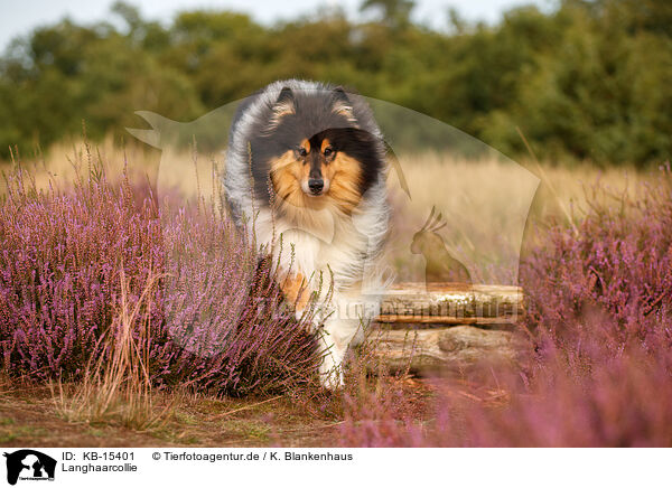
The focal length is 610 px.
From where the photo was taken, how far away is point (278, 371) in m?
3.60

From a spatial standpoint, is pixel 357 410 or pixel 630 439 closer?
pixel 630 439

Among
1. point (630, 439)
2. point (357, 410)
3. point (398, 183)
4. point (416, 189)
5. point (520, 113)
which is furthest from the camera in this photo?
point (520, 113)

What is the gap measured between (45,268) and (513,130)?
11433mm

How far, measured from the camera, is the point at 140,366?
3.20 m

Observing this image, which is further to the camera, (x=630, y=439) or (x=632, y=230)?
(x=632, y=230)

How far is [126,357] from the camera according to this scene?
2854mm

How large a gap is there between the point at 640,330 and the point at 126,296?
3046 millimetres

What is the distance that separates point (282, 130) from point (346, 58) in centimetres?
1814

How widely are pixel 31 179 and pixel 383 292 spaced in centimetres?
232

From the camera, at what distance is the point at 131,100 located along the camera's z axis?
48.8 ft

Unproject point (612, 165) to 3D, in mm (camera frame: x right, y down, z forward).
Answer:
(4953, -1417, 11000)

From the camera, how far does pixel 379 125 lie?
14.8ft

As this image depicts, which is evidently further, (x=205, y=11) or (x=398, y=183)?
(x=205, y=11)

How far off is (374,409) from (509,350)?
5.04ft

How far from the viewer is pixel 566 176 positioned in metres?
8.90

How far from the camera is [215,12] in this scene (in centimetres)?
2683

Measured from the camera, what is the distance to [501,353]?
4.15 meters

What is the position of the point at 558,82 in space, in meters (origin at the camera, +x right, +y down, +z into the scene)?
(4.37, -3.18, 12.04)

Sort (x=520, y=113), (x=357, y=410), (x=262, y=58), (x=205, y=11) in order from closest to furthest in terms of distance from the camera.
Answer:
(x=357, y=410), (x=520, y=113), (x=262, y=58), (x=205, y=11)

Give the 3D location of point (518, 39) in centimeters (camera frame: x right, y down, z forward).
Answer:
(501, -563, 1689)

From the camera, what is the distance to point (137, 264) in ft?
10.9

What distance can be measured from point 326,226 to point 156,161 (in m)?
6.08
